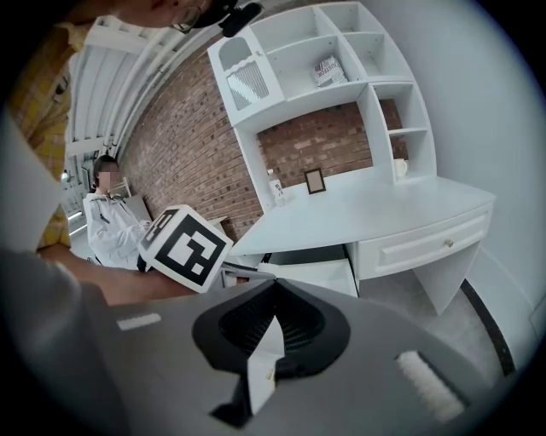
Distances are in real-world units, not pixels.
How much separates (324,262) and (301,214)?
22.1 cm

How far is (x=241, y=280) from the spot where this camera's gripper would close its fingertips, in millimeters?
69

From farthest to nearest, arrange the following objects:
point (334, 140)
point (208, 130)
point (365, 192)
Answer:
point (208, 130) → point (334, 140) → point (365, 192)

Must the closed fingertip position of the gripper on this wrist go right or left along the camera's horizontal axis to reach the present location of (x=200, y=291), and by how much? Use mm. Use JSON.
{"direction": "left", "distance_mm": 63}

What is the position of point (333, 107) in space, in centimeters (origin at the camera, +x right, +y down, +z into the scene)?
(36.7, -68.6, 62.8)

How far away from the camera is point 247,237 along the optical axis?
19.29 inches

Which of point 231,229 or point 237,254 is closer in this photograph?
point 237,254

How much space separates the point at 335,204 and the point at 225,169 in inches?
35.29

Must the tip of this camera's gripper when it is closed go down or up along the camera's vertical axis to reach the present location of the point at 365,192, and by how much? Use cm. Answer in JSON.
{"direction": "up", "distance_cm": 16.1}

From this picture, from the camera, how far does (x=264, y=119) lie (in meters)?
0.599

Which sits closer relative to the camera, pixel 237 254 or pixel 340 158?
pixel 237 254

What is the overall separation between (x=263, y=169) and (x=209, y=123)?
0.669 m

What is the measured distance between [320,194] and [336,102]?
554 millimetres

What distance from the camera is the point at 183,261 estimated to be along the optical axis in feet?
0.316

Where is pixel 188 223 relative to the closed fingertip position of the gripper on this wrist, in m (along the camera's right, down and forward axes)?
(-0.073, -0.046, 0.000)

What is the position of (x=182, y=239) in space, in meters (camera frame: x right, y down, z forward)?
(-0.082, 0.021, 0.100)

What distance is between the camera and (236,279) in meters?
0.149

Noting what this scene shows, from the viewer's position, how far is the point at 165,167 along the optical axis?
46.09 inches

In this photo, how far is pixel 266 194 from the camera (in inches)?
30.38

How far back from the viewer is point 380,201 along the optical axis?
0.391 meters

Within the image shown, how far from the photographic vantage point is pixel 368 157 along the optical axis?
69.4 centimetres

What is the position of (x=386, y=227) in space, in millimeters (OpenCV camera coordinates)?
(274, 28, 260)

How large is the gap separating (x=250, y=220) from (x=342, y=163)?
33.78 inches

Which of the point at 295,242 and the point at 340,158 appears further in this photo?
the point at 340,158

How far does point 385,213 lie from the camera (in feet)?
1.039

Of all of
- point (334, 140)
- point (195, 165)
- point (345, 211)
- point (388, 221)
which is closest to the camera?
point (388, 221)

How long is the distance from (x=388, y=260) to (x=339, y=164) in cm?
68.6
